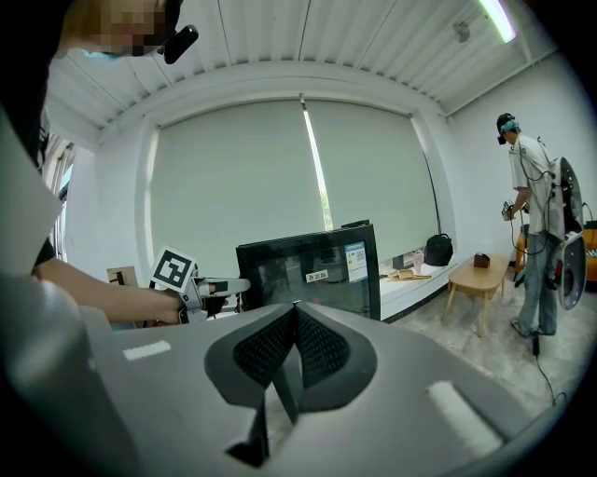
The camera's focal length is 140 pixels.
- closest to lens, the spot at <242, 258> or the spot at <215, 166>: The spot at <242, 258>
- d(the spot at <216, 266>, the spot at <327, 205>): 1140 mm
- the spot at <216, 266> depth estimate: 1137 mm
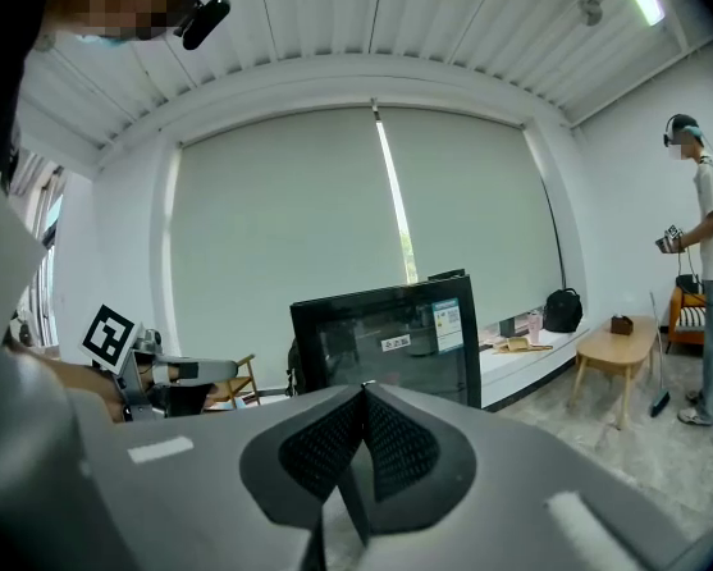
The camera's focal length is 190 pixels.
- d(the spot at <411, 270>, the blind at <344, 243>): 475 mm
- the blind at <344, 243> depth estimate: 1247 mm
